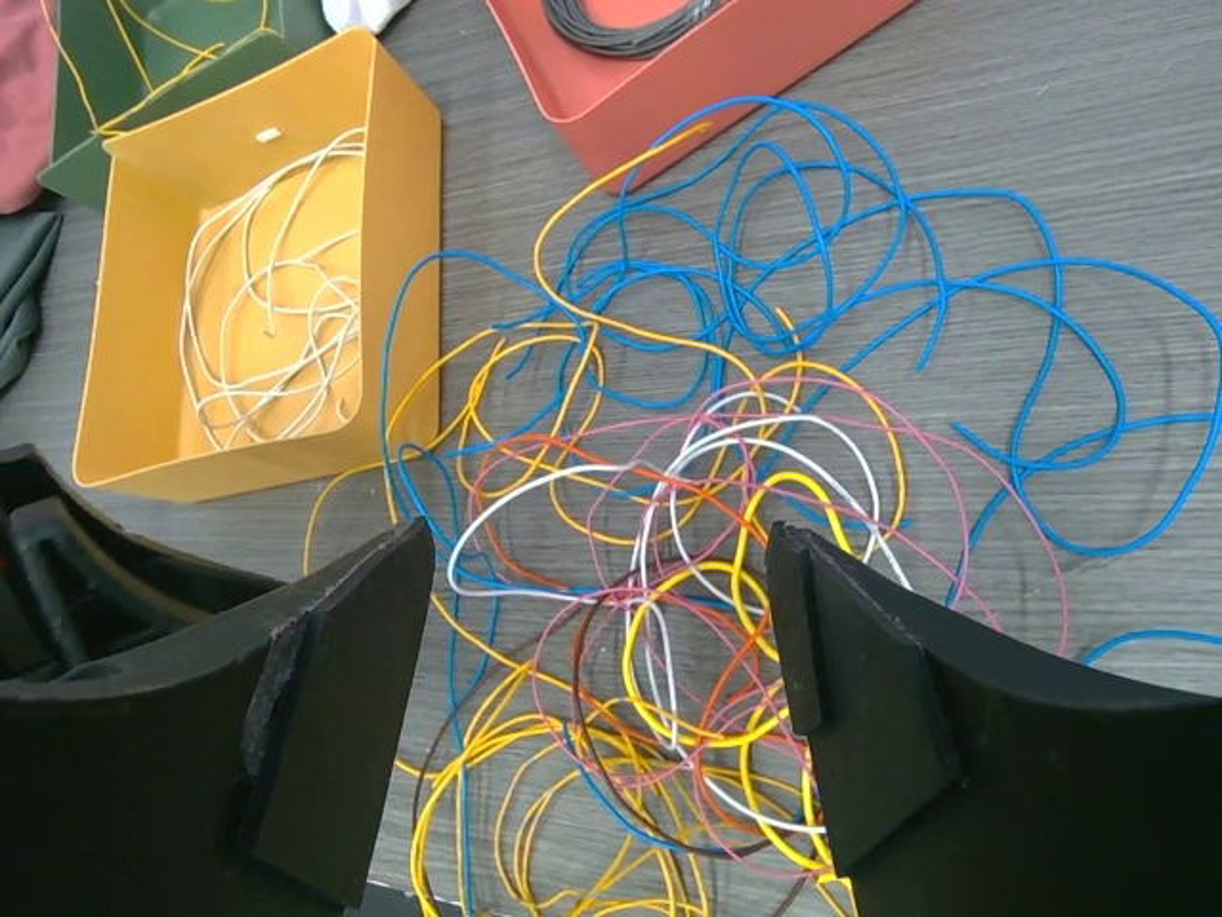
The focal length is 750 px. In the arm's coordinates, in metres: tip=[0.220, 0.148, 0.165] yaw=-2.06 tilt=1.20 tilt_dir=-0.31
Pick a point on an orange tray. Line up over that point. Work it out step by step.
Orange tray: pixel (608, 106)
Where the gripper would land: (766, 606)
Gap right in the picture ≈ -0.039 m
Gap up in the picture ≈ 0.191 m
Picture right, in the arm's axes = (cos(yaw), sin(yaw)) = (cos(-2.06), sin(-2.06)) = (-0.470, -0.883)
Picture up, in the arm's axes = (-sin(yaw), cos(yaw)) = (0.883, -0.470)
Move = gap right × picture right + gap up × picture up = -0.039 × (-0.470, -0.883) + 0.191 × (0.883, -0.470) = (0.187, -0.055) m
Target = tip + move = (0.220, 0.148) + (0.187, -0.055) = (0.407, 0.093) m
Length of the move = √(0.187² + (-0.055)²) = 0.195 m
Already lined up (within 0.02 m)? 0.195 ≥ 0.02, so no
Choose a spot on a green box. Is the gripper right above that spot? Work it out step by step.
Green box: pixel (260, 33)
Where the gripper would land: (766, 606)
Gap right in the picture ≈ -0.222 m
Gap up in the picture ≈ 0.284 m
Picture right, in the arm's axes = (cos(yaw), sin(yaw)) = (cos(-2.06), sin(-2.06)) = (-0.470, -0.883)
Picture up, in the arm's axes = (-sin(yaw), cos(yaw)) = (0.883, -0.470)
Move = gap right × picture right + gap up × picture up = -0.222 × (-0.470, -0.883) + 0.284 × (0.883, -0.470) = (0.355, 0.063) m
Target = tip + move = (0.220, 0.148) + (0.355, 0.063) = (0.575, 0.211) m
Length of the move = √(0.355² + 0.063²) = 0.361 m
Lined up (within 0.02 m)? 0.361 ≥ 0.02, so no
